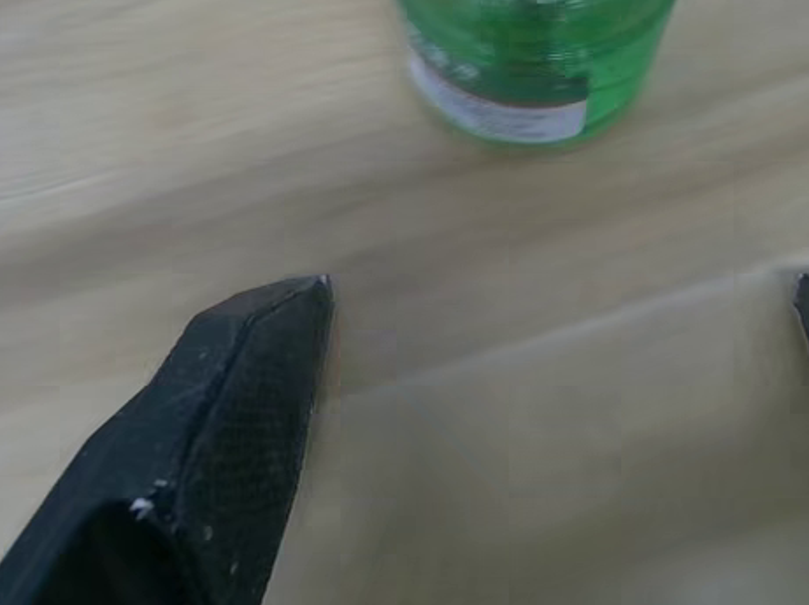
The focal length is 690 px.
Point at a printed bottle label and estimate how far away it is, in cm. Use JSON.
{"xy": [495, 121], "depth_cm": 10.4}
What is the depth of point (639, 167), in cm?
11.5
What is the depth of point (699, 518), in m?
0.096
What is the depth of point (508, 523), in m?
0.096
